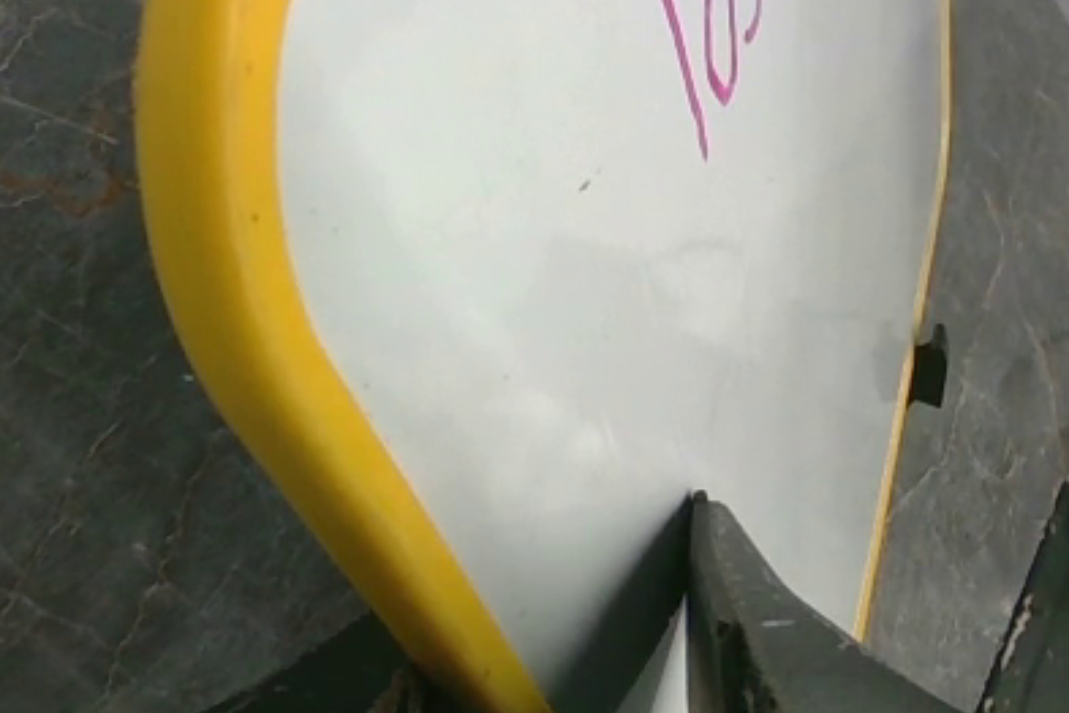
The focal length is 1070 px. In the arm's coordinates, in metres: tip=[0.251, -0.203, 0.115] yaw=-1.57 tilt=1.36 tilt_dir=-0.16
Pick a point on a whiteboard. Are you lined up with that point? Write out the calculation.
Whiteboard: at (607, 80)
Going straight down, the gripper lands at: (587, 533)
Error right in the image ≈ -0.033 m
Error up in the image ≈ 0.029 m
Image right, in the arm's axes = (cos(yaw), sin(yaw)) = (cos(-1.57), sin(-1.57)) = (0.001, -1.000)
Image up, in the arm's axes = (-sin(yaw), cos(yaw)) = (1.000, 0.001)
Move = error right * image right + error up * image up = -0.033 * (0.001, -1.000) + 0.029 * (1.000, 0.001) = (0.029, 0.033) m
Goal = tip + move = (0.251, -0.203) + (0.029, 0.033) = (0.280, -0.170) m
Length of the move = sqrt(0.029^2 + 0.033^2) = 0.044 m
Lined up (within 0.02 m)? 0.044 >= 0.02, so no
